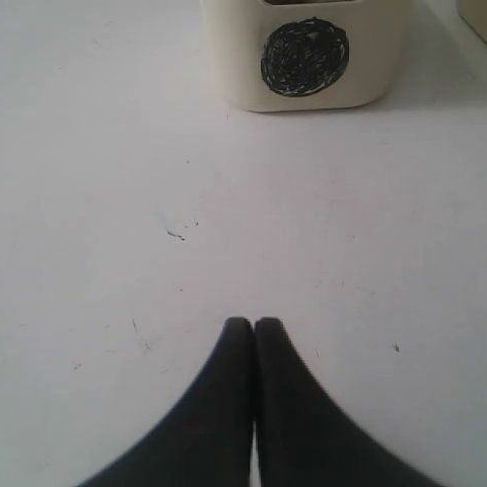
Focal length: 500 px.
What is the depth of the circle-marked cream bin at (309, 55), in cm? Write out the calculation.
True size ≈ 14.9 cm
Edge pixels: (212, 55), (398, 55)
Size in pixels = 398 - 212 = 186 px
Depth = focal length × true size / size in pixels = 500 × 14.9 / 186 = 40.1 cm
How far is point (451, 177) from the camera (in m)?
0.357
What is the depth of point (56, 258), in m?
0.313
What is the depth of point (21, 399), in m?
0.244
